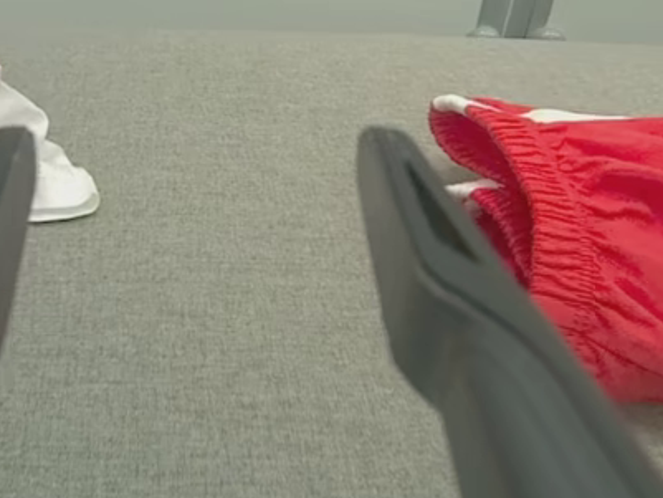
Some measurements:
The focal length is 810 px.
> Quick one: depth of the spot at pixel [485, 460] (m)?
0.077 m
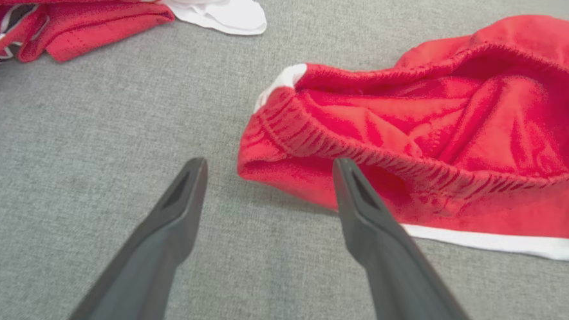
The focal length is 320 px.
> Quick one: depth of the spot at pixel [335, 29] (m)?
0.228 m
